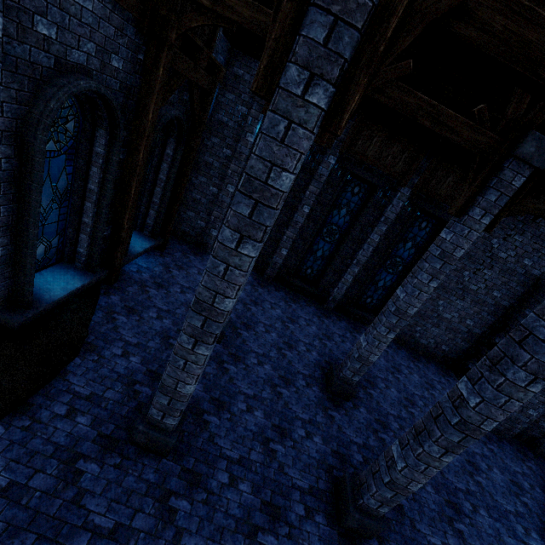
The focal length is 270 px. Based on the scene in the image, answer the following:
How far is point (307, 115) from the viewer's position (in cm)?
252

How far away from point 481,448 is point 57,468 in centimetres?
1116

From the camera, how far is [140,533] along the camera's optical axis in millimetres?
3766

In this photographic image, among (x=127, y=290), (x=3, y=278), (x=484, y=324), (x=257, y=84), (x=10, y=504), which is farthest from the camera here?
(x=484, y=324)

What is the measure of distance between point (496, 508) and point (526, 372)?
638cm

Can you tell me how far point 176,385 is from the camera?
4035 millimetres

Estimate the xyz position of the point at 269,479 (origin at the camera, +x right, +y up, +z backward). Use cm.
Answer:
(-6, -386, -510)

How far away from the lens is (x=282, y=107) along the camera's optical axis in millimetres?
2521

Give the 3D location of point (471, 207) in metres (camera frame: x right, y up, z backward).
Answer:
(4.07, 1.33, -5.58)

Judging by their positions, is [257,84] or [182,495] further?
[182,495]

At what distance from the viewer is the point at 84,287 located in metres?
6.40

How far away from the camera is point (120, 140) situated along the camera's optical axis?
17.8 feet

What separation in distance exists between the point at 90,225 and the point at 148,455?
4825 mm

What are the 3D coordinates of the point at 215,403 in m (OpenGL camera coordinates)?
(-1.25, -2.84, -5.92)

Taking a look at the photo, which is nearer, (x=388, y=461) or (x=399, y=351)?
(x=388, y=461)

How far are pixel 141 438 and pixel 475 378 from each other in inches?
205

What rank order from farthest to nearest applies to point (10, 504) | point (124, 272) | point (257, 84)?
point (124, 272), point (10, 504), point (257, 84)

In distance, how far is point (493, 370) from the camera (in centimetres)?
362

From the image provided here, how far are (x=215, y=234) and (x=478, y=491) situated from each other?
1145 centimetres

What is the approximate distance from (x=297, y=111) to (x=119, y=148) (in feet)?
15.0

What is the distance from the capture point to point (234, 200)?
2.94 meters

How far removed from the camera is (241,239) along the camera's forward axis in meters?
3.06

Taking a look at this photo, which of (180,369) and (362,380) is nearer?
(180,369)
